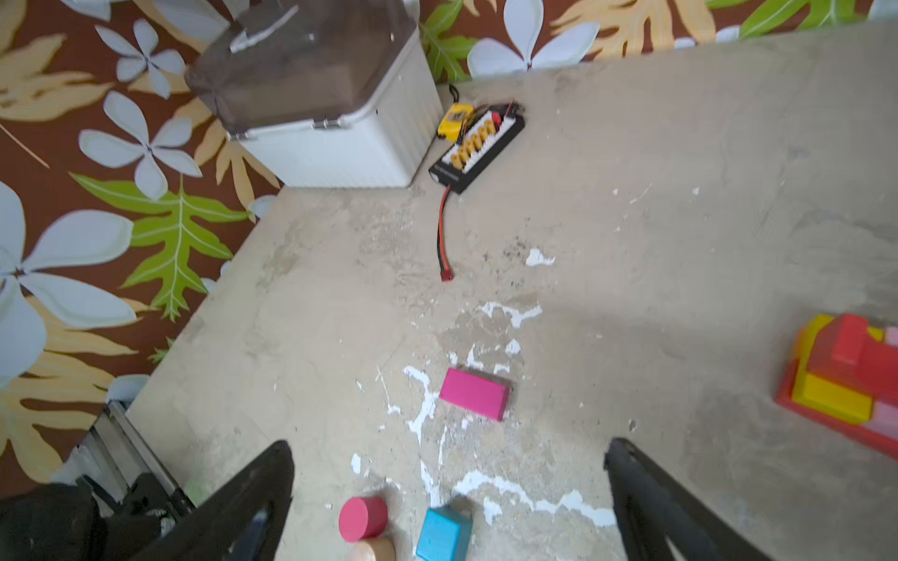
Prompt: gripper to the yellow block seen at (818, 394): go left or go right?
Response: Right

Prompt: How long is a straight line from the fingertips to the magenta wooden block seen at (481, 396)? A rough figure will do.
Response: 20 cm

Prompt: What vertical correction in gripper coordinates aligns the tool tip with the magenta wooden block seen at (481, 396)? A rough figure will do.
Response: 13 cm down

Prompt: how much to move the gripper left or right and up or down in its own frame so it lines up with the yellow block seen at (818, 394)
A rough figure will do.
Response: 23 cm right, 6 cm down

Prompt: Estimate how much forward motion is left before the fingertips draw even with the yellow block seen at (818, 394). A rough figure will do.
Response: 8 cm

